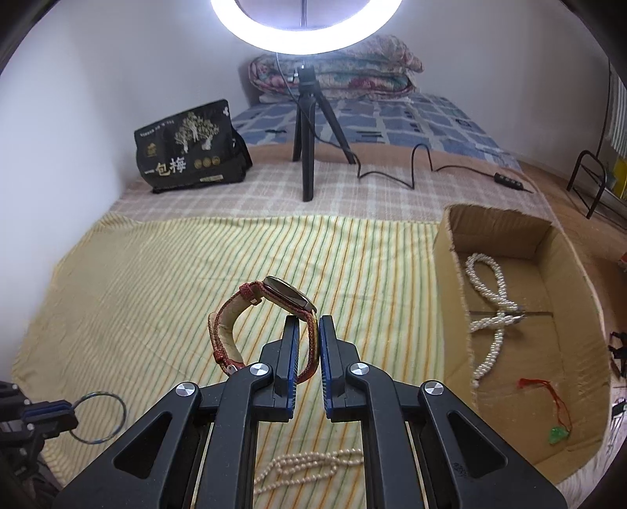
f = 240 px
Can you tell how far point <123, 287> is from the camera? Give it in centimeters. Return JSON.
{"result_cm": 26.0}
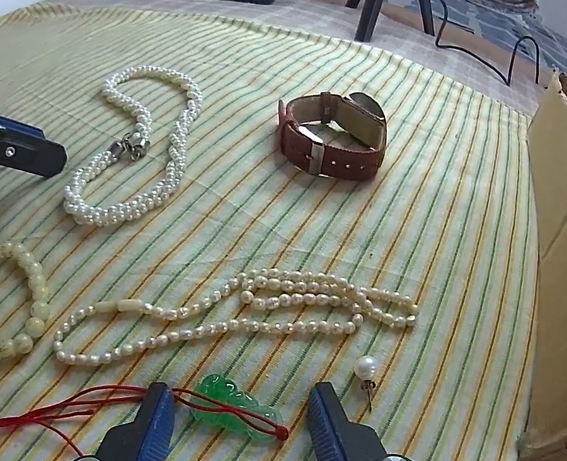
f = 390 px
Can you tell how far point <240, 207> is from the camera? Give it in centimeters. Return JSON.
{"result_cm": 16.8}
